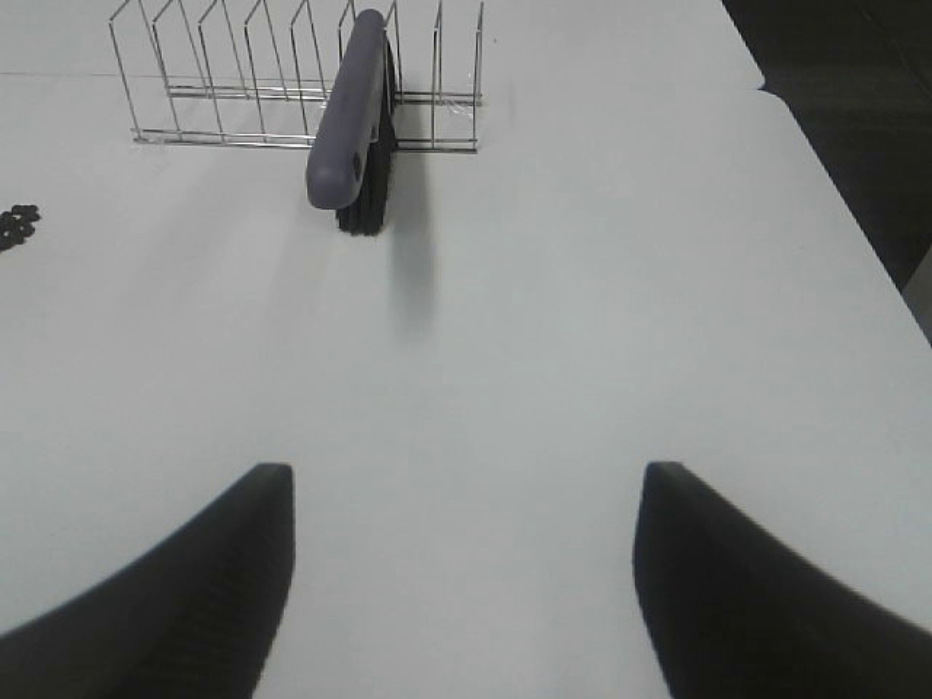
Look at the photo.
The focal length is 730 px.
Relative to my gripper, is the brush at pixel (357, 118) on the left or the right?
left

Tell me how much farther the gripper must advance to line up with the brush at pixel (357, 118). I need it in m.
0.352 meters

In the image seen by the wrist camera, must the arm shift upward or downward to aim at the brush at pixel (357, 118)?
up

